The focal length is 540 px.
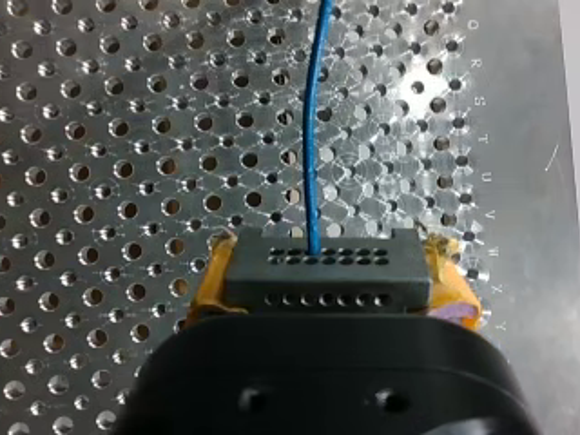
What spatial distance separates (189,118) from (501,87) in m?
0.166

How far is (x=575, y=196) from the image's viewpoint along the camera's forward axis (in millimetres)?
296

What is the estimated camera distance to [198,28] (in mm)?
286

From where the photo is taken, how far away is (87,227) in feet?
0.898

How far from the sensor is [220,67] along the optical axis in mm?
280

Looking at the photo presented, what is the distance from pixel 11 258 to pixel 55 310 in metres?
0.032

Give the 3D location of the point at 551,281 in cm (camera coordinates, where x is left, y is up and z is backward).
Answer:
(-14.6, -3.6, -29.4)

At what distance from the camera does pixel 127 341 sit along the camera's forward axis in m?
0.276

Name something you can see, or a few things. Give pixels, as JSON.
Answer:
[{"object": "blue cable", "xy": [310, 136]}, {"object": "black connector", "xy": [321, 265]}]

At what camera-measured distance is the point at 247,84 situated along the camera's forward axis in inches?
11.07

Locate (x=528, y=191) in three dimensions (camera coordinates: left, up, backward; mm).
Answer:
(-131, 15, -292)

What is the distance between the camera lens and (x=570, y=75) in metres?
0.303

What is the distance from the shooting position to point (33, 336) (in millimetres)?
273

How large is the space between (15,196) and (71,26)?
0.089 metres

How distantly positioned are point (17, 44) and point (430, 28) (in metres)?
0.209
